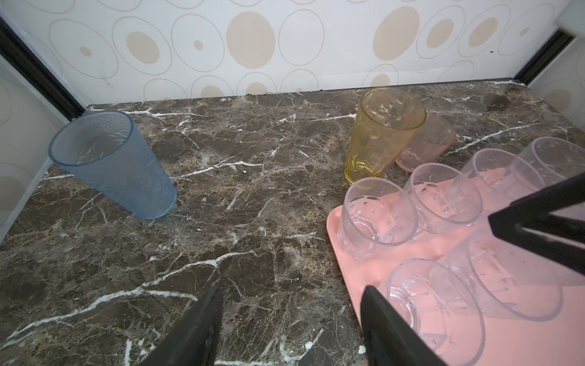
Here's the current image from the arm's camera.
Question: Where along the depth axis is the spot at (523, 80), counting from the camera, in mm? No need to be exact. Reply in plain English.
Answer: Its depth is about 588 millimeters.

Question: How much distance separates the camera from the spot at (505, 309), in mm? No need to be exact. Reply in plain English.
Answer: 189 millimeters.

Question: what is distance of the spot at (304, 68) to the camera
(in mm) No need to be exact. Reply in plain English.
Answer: The depth is 510 millimeters.

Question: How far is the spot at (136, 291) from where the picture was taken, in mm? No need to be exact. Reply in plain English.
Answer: Maybe 273 millimeters.

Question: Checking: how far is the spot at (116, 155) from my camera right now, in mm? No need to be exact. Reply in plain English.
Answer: Close to 221 millimeters.

